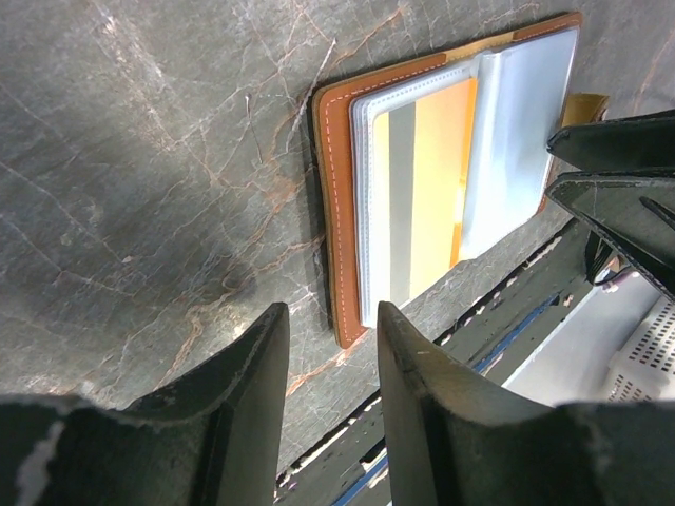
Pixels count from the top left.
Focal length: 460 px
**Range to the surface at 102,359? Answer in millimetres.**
Around 125 mm.

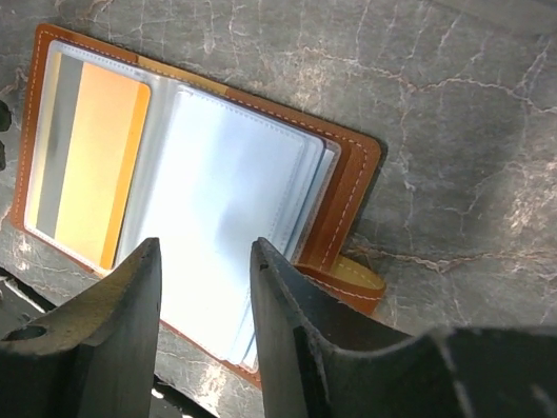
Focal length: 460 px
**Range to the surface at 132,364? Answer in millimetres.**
Around 87 mm.

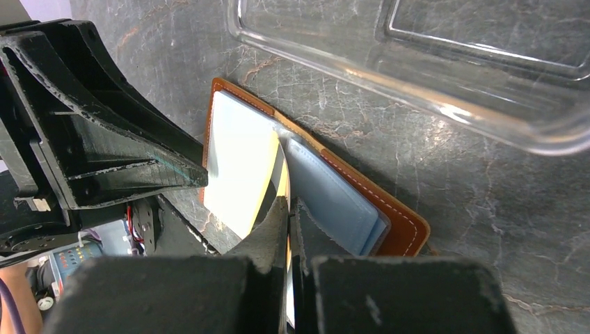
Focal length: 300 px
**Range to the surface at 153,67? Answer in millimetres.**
Around 282 mm.

